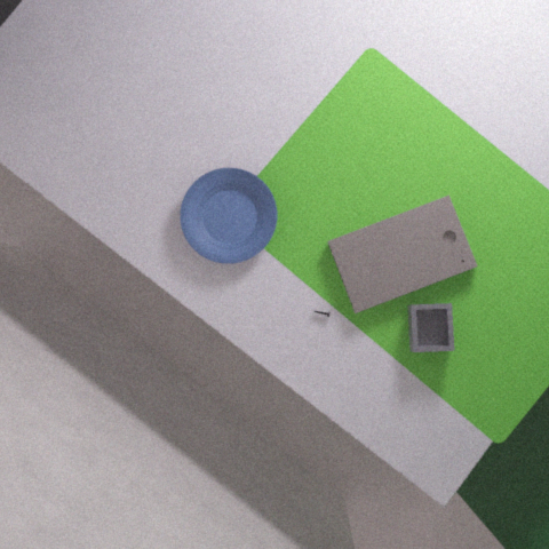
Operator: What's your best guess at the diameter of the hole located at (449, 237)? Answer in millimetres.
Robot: 23
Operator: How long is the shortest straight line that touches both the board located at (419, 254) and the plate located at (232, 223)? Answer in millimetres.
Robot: 90
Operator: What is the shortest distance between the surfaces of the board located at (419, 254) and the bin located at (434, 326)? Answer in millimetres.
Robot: 19
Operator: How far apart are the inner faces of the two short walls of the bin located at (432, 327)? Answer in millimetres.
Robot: 60
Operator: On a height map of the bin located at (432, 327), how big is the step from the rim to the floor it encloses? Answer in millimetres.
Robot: 25
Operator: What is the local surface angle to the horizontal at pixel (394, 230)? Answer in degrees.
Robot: 0
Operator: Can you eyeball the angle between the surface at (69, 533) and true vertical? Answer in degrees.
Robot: 0
